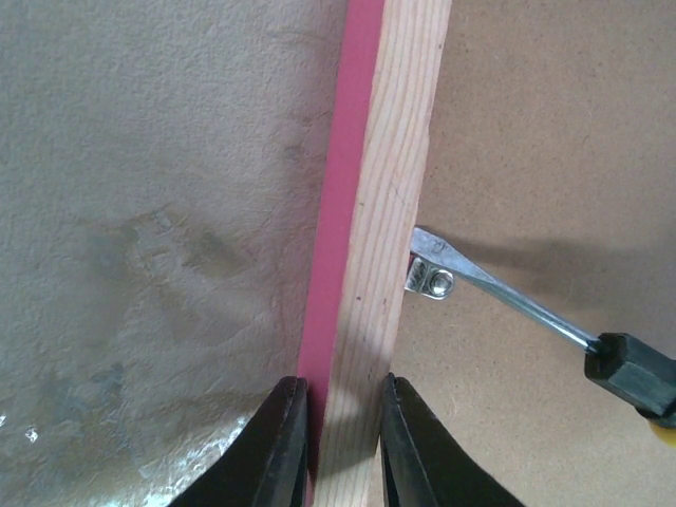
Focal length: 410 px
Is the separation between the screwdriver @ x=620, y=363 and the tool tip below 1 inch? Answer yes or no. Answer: No
